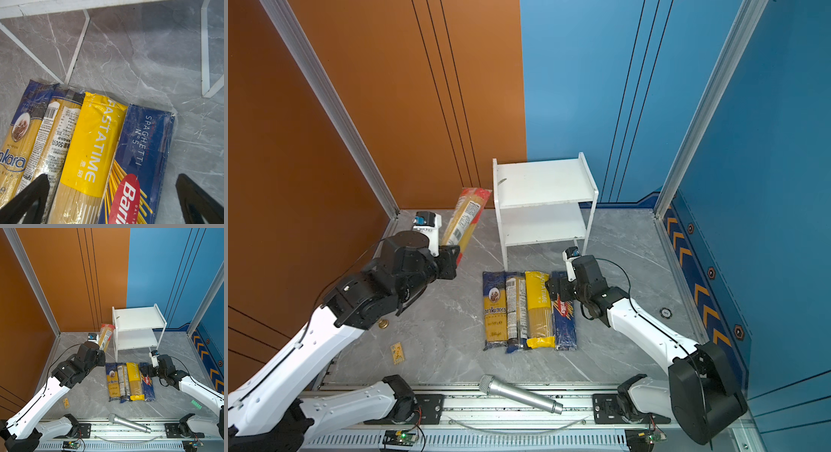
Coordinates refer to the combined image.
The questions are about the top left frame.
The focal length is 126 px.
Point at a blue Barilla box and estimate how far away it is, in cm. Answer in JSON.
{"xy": [144, 145], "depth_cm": 17.6}
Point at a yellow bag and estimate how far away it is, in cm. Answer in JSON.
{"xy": [92, 139], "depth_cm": 20.4}
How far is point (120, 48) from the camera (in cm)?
29.4
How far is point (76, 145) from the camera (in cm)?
21.1
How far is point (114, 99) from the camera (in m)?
0.25
